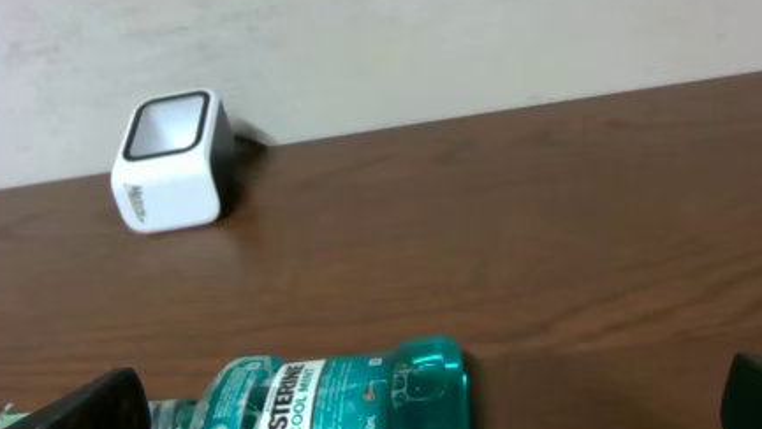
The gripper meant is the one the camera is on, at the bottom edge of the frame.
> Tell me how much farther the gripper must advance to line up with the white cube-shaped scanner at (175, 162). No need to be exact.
Roughly 15 in
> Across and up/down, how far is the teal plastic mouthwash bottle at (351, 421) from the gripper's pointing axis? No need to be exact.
Left by 1 in / down by 5 in
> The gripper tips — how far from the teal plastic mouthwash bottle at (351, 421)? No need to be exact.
Roughly 7 in
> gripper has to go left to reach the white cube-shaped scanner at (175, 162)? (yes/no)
Yes
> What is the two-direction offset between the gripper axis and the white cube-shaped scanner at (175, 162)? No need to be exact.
Left by 8 in / down by 4 in
